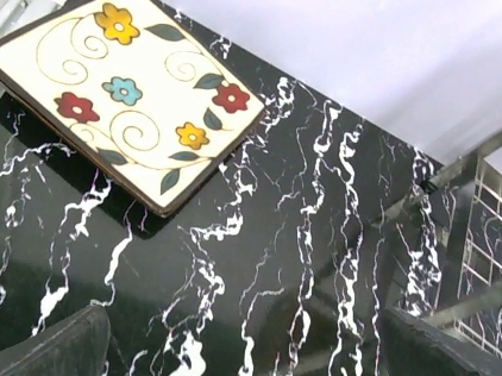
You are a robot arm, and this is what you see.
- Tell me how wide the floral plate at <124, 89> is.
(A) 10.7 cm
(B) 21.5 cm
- (B)
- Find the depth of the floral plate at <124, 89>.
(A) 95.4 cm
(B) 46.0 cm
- (B)
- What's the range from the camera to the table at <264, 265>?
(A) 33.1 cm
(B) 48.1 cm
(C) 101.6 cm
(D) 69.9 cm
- (B)
